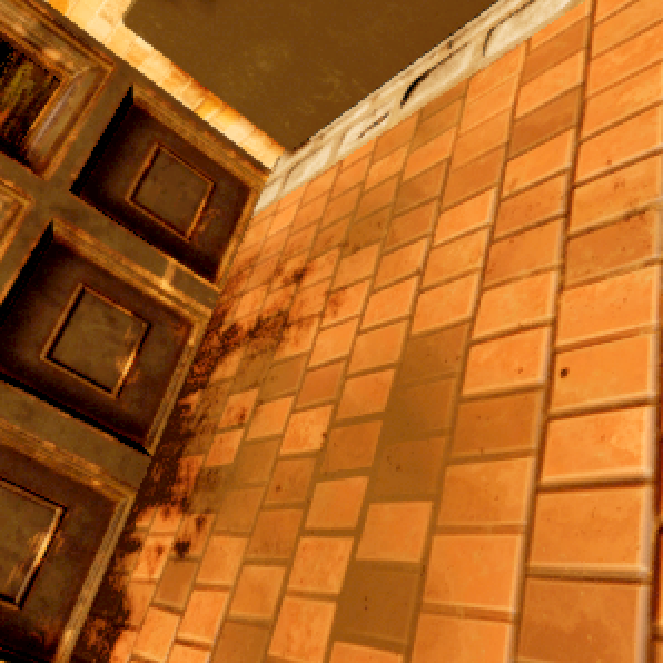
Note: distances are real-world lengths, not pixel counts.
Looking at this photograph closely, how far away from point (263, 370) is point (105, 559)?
87 centimetres

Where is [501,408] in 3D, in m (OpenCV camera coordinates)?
(0.30, 0.13, 1.35)

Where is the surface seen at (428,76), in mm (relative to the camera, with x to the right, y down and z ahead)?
(304, -831, 2298)

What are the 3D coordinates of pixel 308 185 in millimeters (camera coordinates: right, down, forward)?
(-99, -565, 2698)

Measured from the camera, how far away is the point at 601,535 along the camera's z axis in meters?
1.08

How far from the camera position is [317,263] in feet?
7.43

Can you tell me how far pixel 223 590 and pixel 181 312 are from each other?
1310 millimetres

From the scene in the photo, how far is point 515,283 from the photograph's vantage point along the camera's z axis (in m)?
1.49

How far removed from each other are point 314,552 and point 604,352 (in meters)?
0.72

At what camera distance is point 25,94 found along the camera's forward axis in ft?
8.77

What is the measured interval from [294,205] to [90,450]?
1.16 m

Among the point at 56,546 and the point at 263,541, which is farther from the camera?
the point at 56,546

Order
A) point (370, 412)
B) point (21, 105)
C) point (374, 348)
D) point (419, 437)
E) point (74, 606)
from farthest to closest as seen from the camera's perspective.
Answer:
1. point (21, 105)
2. point (74, 606)
3. point (374, 348)
4. point (370, 412)
5. point (419, 437)

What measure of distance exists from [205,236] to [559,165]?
5.64 ft

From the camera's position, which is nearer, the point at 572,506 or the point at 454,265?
the point at 572,506

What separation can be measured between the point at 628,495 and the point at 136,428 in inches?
74.2

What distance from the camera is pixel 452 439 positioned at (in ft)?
4.62

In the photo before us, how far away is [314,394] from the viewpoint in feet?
6.14

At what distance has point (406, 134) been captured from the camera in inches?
88.7

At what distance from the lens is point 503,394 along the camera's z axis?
53.8 inches

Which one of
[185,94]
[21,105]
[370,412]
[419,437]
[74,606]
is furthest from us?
[185,94]

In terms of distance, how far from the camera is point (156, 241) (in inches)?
110

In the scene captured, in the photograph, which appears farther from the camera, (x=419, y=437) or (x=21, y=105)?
(x=21, y=105)
